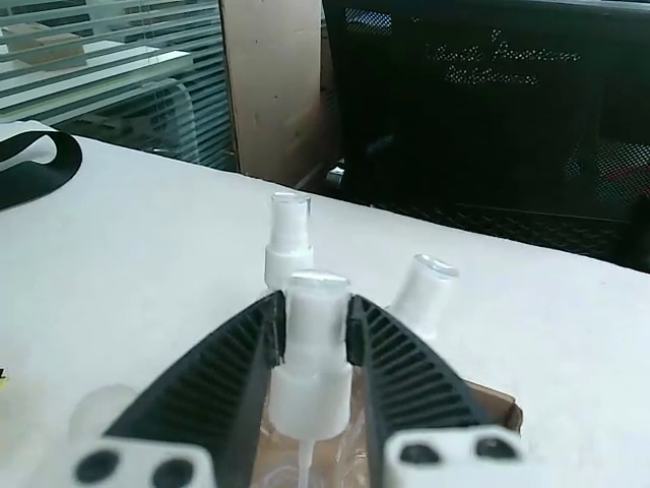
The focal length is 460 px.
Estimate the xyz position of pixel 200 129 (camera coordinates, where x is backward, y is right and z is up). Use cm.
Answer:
(-109.5, -28.4, 26.0)

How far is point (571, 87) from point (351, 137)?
25.8cm

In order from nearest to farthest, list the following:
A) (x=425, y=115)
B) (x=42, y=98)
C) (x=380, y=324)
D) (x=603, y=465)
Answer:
1. (x=380, y=324)
2. (x=603, y=465)
3. (x=425, y=115)
4. (x=42, y=98)

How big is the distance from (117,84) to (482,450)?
0.992 m

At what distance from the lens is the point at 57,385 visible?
1.016ft

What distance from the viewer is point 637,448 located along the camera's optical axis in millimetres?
267

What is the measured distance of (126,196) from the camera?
51.4cm

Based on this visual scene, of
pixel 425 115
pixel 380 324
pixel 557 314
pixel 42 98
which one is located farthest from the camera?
pixel 42 98

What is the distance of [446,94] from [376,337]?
1.468 ft

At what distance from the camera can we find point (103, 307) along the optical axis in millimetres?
371

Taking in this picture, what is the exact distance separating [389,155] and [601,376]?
1.198 ft

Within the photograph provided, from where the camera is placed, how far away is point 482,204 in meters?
0.577

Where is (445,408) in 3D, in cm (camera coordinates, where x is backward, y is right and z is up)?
(-9.0, 2.4, -3.3)

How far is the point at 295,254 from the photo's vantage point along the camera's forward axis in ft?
0.682

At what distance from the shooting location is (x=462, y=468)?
0.239 feet

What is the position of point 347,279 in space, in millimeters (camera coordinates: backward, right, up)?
(-397, 24, -34)

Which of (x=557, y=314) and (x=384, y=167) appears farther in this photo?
(x=384, y=167)

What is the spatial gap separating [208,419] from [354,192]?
59.0 centimetres

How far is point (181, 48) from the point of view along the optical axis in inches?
40.10

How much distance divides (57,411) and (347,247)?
25.9cm

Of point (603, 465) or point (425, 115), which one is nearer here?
point (603, 465)

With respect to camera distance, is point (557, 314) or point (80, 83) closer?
point (557, 314)

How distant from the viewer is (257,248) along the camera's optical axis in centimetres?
43.1
